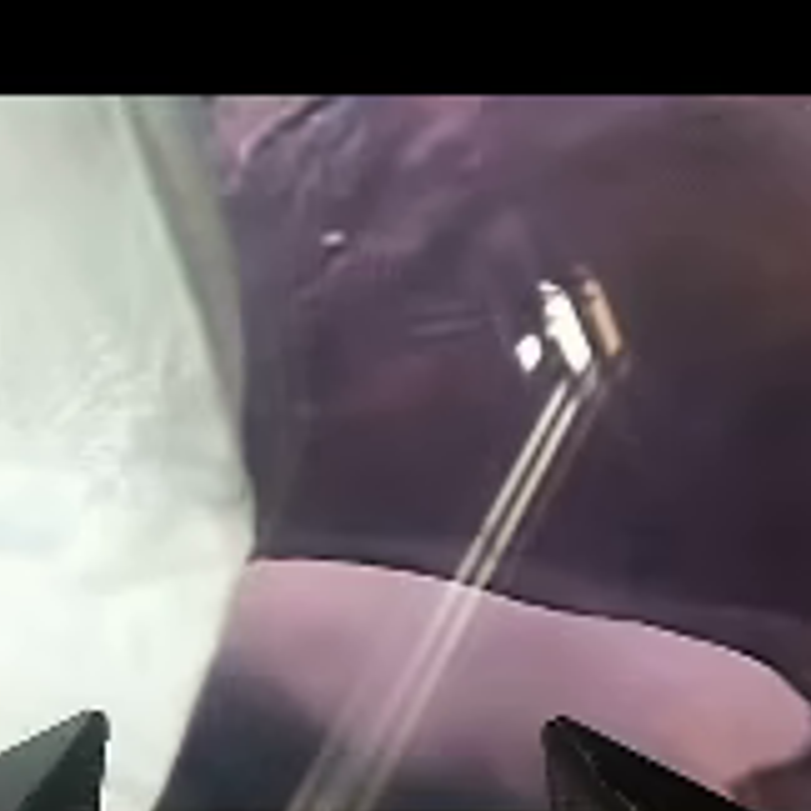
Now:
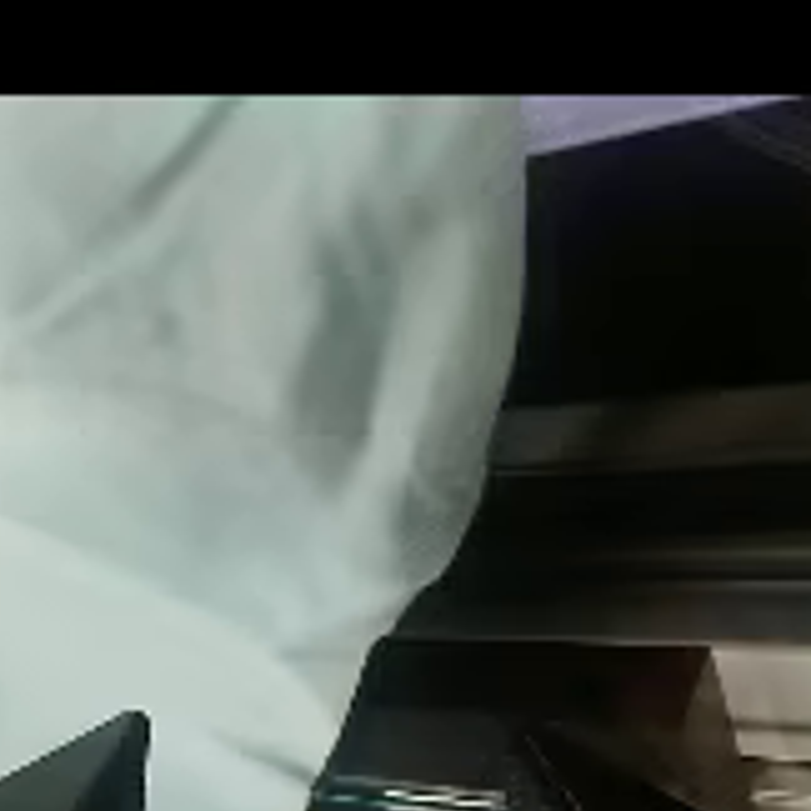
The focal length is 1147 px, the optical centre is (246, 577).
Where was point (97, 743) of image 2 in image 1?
on the gripper
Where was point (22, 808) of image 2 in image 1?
on the gripper
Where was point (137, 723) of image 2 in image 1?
on the gripper
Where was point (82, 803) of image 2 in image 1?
on the gripper
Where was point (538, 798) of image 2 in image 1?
on the gripper
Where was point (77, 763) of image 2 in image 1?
on the gripper
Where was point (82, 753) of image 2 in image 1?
on the gripper
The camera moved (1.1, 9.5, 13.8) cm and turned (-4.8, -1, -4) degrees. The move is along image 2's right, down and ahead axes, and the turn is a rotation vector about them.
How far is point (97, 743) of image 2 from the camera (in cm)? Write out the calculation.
Same point in image 1: it moves with the camera, so can't triangulate
Depth: about 15.3 cm
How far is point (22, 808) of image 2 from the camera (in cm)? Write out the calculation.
Same point in image 1: it moves with the camera, so can't triangulate
Depth: about 13.1 cm
